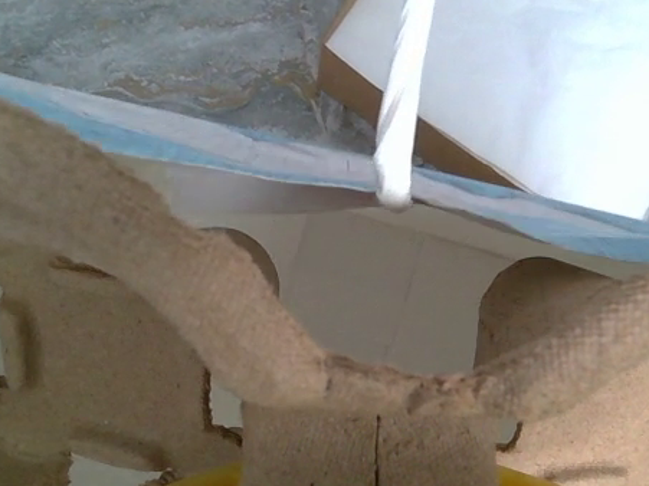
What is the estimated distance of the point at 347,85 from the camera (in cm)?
32.8

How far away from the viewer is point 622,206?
1.018ft

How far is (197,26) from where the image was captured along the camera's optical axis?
35.8cm

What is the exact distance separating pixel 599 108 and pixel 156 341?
315 mm

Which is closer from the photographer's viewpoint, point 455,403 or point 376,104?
point 455,403

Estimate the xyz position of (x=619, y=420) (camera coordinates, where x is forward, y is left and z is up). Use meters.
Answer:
(0.087, -0.048, -0.029)

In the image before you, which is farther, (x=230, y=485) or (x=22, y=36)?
(x=22, y=36)

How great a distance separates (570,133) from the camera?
0.317 meters

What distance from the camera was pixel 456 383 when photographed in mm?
60

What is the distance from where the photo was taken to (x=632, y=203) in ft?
1.021

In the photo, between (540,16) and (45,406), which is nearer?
(45,406)

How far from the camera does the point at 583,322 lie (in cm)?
5.5

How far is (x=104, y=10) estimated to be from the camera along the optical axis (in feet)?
1.168

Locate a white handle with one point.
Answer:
(409, 63)

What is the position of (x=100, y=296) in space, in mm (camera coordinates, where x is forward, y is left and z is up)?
(77, 30, -7)

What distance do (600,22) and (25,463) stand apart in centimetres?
35.7

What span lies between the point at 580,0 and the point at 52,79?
0.316m

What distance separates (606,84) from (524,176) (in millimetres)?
77
